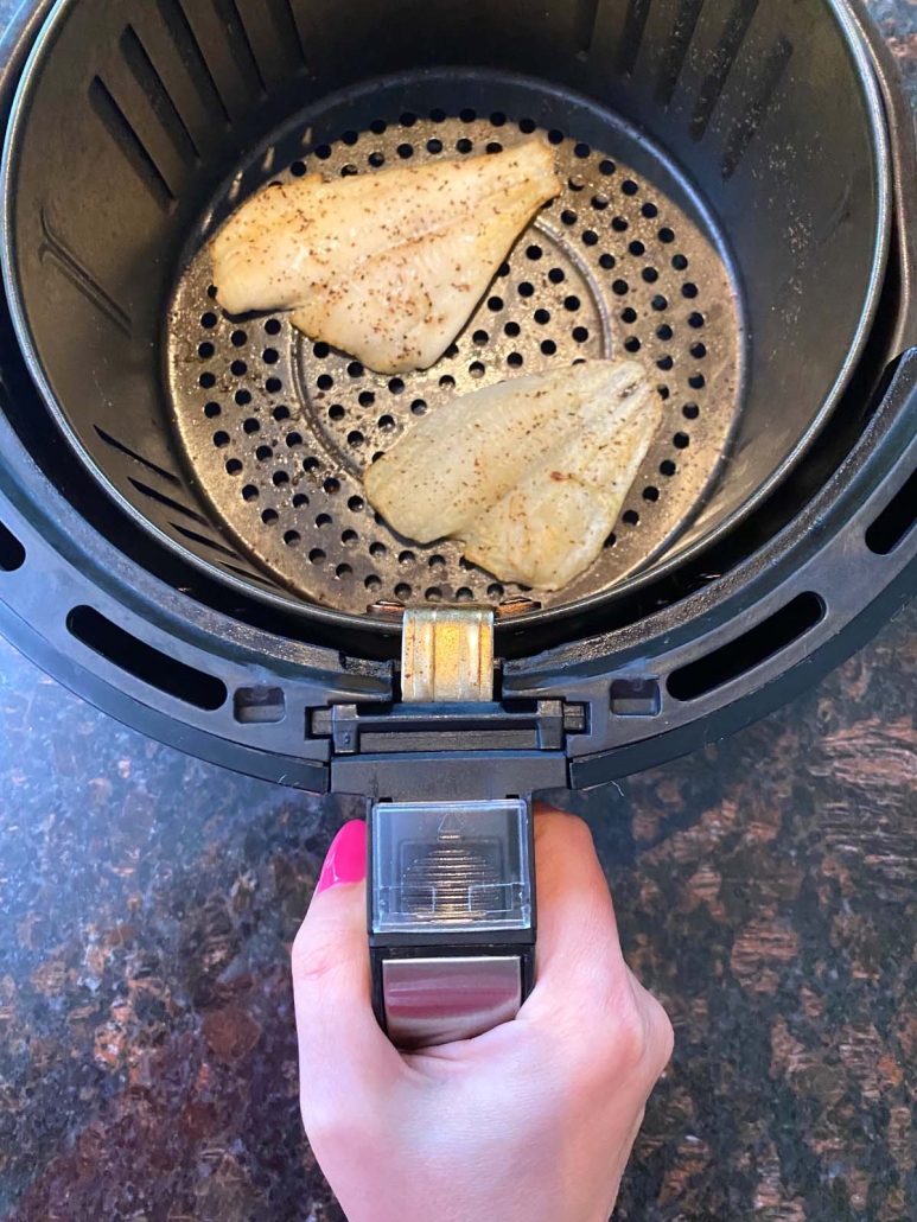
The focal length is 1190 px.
What's the grasp width for the seasoned fish fillet at pixel [383, 250]? 65 mm
To grasp the vent slot on basket at pixel [146, 660], what opening width is needed? 9 mm
Which of these two is the bigger thing: the seasoned fish fillet at pixel [383, 250], the vent slot on basket at pixel [146, 660]? the seasoned fish fillet
Could you tell me the width of the air fryer handle at pixel [450, 915]? 37 mm
Please report the distance between the lens and the stainless steel handle accent at pixel [449, 997]. 273 mm
